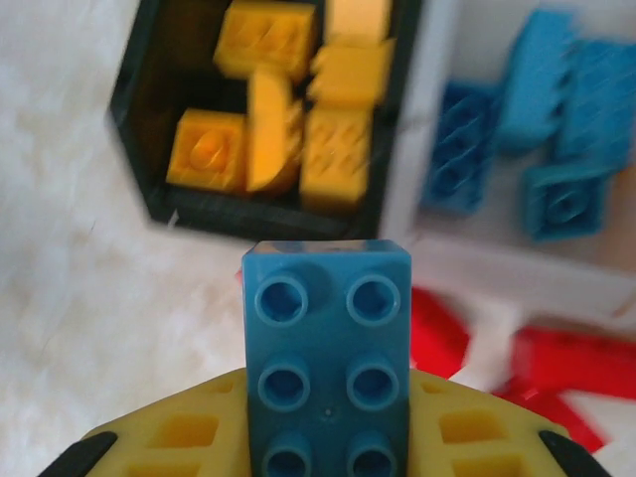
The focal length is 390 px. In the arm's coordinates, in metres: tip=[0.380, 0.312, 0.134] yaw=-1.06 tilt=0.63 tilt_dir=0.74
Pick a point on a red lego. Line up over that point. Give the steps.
Red lego: pixel (551, 360)
Going straight down, the gripper lands at: (320, 390)
Error right in the picture ≈ 0.088 m
Error up in the picture ≈ -0.005 m (measured parallel to the ground, though from here the point appears above the landing spot)
Picture right, in the arm's axes = (cos(yaw), sin(yaw)) = (cos(-1.06), sin(-1.06)) = (0.489, -0.872)
Picture up, in the arm's axes = (-sin(yaw), cos(yaw)) = (0.872, 0.489)
Move = error right * picture right + error up * picture up = 0.088 * (0.489, -0.872) + (-0.005) * (0.872, 0.489) = (0.039, -0.079) m
Target = tip + move = (0.380, 0.312) + (0.039, -0.079) = (0.419, 0.233) m
Length of the move = sqrt(0.039^2 + (-0.079)^2) = 0.088 m
Lined up before moving (within 0.02 m)? 0.088 >= 0.02, so no
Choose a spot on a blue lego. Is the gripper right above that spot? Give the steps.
Blue lego: pixel (328, 303)
Going straight down, the gripper lands at: (320, 390)
Error right in the picture ≈ 0.006 m
Error up in the picture ≈ 0.021 m
Picture right, in the arm's axes = (cos(yaw), sin(yaw)) = (cos(-1.06), sin(-1.06)) = (0.489, -0.872)
Picture up, in the arm's axes = (-sin(yaw), cos(yaw)) = (0.872, 0.489)
Move = error right * picture right + error up * picture up = 0.006 * (0.489, -0.872) + 0.021 * (0.872, 0.489) = (0.021, 0.005) m
Target = tip + move = (0.380, 0.312) + (0.021, 0.005) = (0.401, 0.317) m
Length of the move = sqrt(0.021^2 + 0.005^2) = 0.022 m
Lined up (within 0.02 m)? 0.022 >= 0.02, so no
